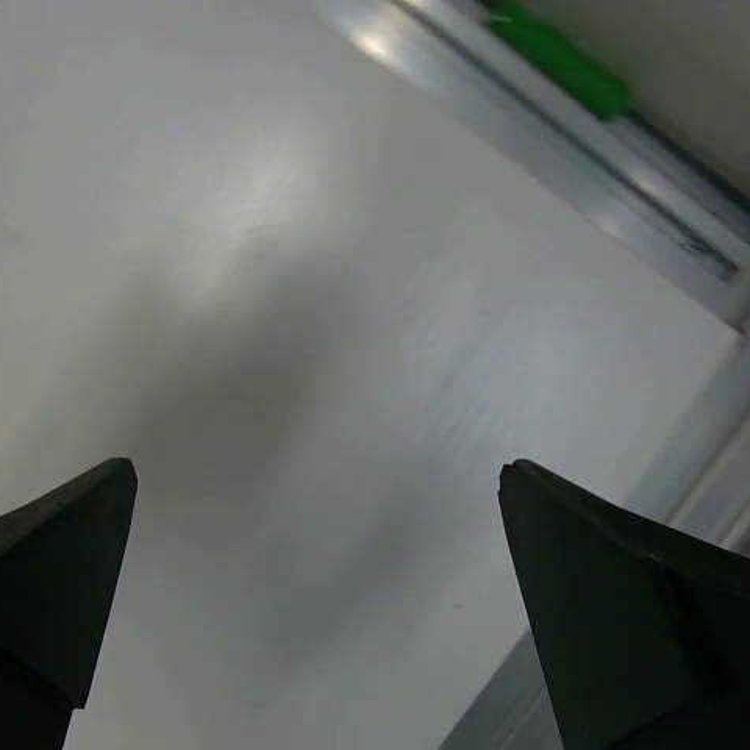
> How far laterally do the gripper fingers have to travel to be aligned with the green tube?
right 111 mm
> how much further forward from the jaw tips to the green tube
~179 mm
